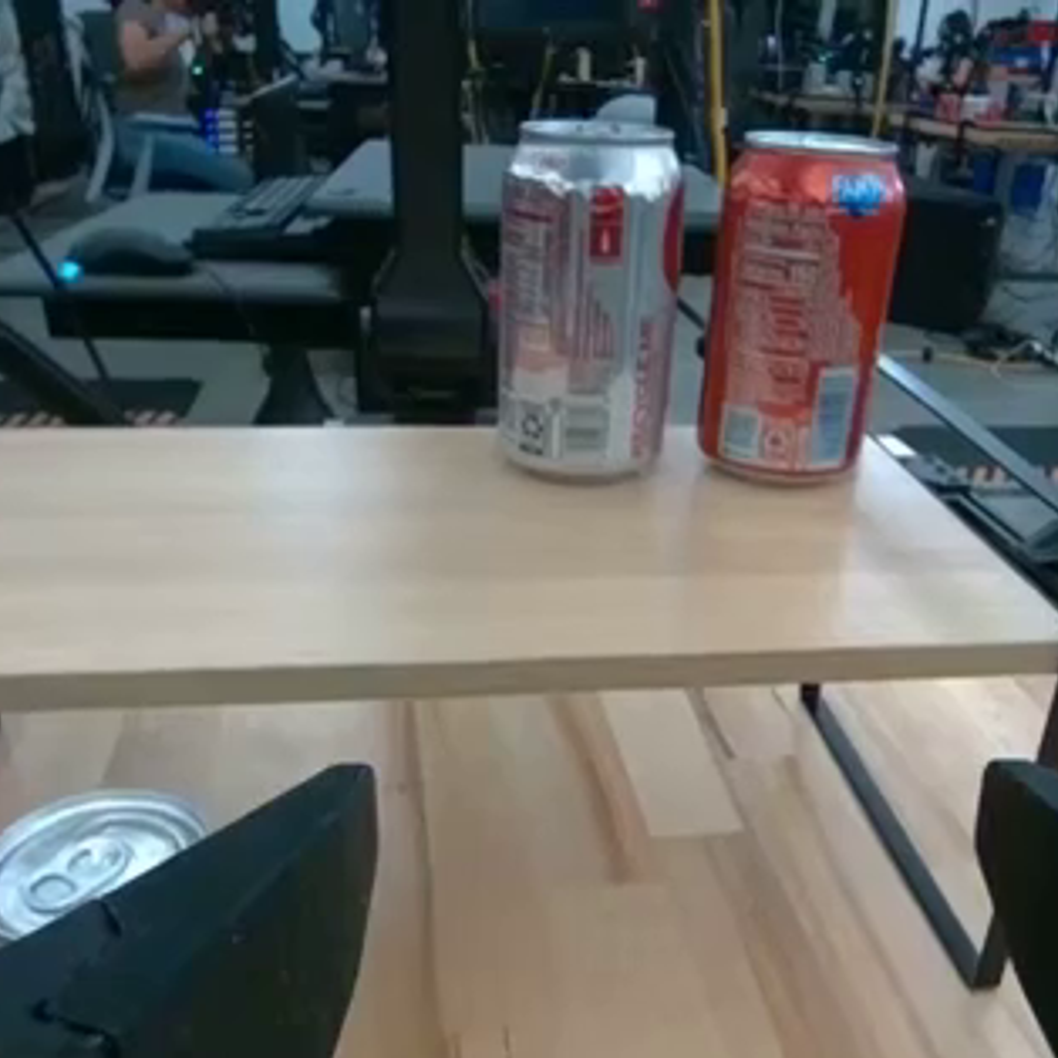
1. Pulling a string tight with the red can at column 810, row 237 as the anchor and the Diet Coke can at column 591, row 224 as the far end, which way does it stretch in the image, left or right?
left
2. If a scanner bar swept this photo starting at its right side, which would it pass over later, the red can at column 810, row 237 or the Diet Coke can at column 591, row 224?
the Diet Coke can
